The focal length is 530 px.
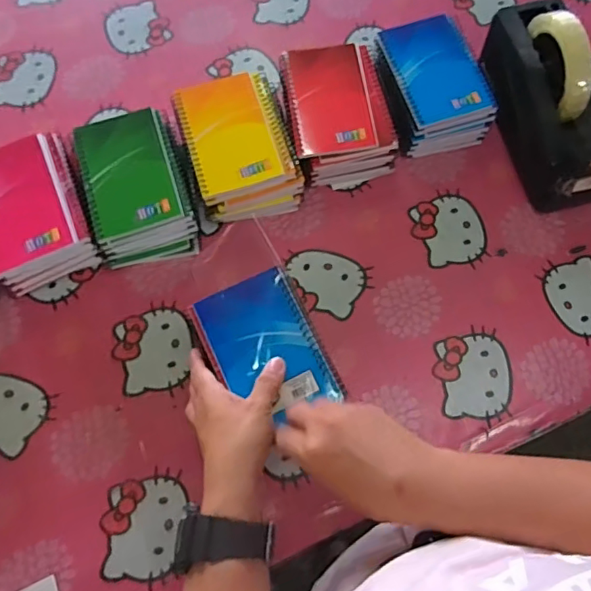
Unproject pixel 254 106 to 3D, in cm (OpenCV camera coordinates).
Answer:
(-3.8, -19.2, 53.4)

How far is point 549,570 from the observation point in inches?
9.83

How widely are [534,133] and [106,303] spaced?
18.16 inches

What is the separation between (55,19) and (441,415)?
0.649 metres

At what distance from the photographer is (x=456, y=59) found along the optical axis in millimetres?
528

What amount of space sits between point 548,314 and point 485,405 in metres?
0.115

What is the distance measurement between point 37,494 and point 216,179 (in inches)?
12.62

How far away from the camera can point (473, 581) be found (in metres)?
0.270

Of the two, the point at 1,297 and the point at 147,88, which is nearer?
the point at 1,297

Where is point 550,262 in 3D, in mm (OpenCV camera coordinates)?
(266, -35, 518)

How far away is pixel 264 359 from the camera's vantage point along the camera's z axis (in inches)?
17.93

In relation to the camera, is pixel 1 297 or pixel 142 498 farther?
pixel 1 297

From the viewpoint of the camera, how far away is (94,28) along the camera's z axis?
0.659m

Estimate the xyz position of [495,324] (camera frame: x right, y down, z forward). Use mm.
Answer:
(201, 28, 505)

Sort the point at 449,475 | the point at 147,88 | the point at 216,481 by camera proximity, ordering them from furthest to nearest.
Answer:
1. the point at 147,88
2. the point at 216,481
3. the point at 449,475

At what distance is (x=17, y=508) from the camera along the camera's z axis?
498mm

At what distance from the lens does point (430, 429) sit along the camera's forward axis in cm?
48.3

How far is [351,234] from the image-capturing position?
54.5cm

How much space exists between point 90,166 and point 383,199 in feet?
0.962

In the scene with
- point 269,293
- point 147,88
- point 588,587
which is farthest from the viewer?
point 147,88

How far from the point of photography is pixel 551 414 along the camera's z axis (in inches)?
18.71

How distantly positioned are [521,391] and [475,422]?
5.5 centimetres
